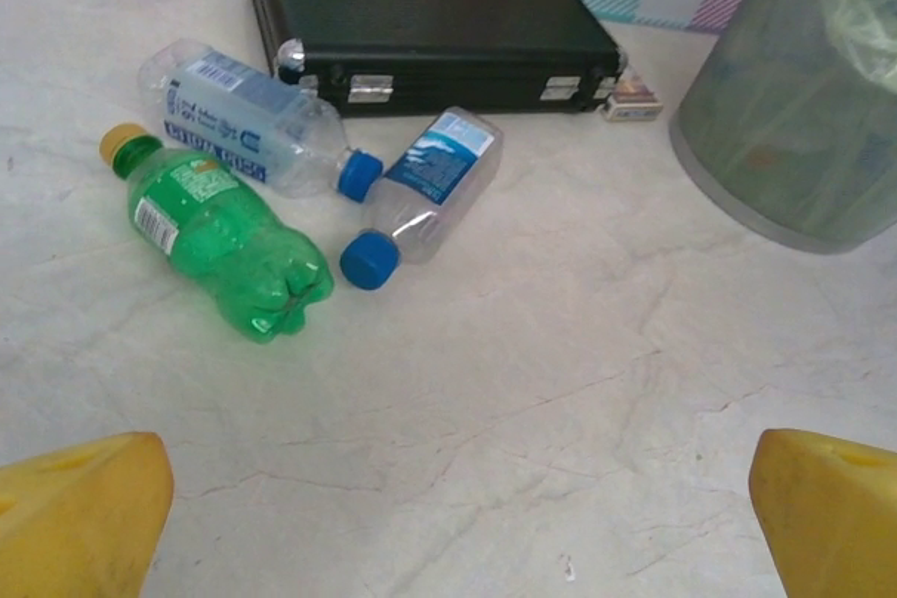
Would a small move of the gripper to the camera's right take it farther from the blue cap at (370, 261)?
yes
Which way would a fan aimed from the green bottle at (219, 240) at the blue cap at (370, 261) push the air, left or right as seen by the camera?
right
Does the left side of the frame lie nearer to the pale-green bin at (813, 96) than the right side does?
no
